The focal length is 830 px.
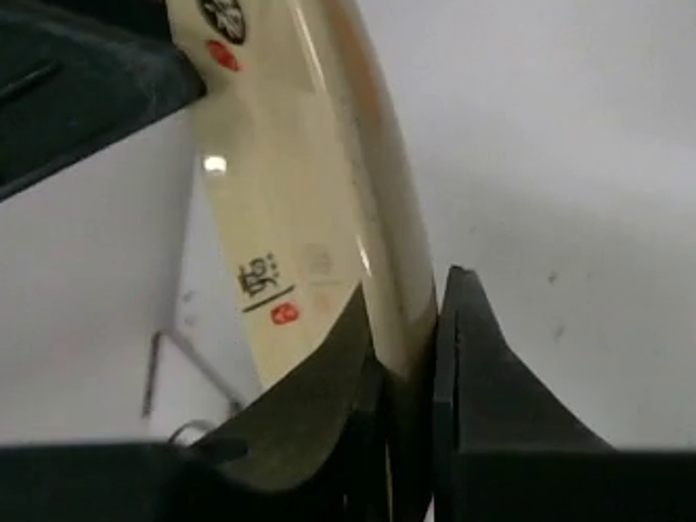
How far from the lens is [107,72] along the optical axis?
21.5cm

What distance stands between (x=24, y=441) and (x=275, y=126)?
2.514 feet

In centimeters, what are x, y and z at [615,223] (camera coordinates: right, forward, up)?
(12.3, 37.1, 1.7)

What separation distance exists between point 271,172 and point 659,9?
0.730 ft

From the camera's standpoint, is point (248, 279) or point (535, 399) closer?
point (535, 399)

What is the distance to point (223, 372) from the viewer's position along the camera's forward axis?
77.8 cm

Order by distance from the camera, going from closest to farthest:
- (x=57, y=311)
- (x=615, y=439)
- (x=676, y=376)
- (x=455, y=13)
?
(x=676, y=376)
(x=615, y=439)
(x=455, y=13)
(x=57, y=311)

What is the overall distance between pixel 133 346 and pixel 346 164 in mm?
841

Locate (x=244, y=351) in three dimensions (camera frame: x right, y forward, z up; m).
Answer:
(-0.086, 0.737, -0.075)

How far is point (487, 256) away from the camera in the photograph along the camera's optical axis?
451 millimetres

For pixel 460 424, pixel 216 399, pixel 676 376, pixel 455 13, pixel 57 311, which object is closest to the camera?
pixel 460 424

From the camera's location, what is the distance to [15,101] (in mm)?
227

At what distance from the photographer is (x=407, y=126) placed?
52.4cm

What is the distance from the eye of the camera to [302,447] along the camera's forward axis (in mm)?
77

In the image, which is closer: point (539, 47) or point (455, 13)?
point (539, 47)

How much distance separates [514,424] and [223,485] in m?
0.044

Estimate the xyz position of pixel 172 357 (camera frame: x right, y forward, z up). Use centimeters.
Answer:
(-17.4, 88.4, -9.6)

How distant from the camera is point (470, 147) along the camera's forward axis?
18.35 inches

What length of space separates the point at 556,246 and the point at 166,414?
0.590m

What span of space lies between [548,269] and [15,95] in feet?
0.873

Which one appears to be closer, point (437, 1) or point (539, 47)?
point (539, 47)

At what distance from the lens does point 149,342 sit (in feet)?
3.016

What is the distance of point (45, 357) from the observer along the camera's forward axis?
87.5 centimetres
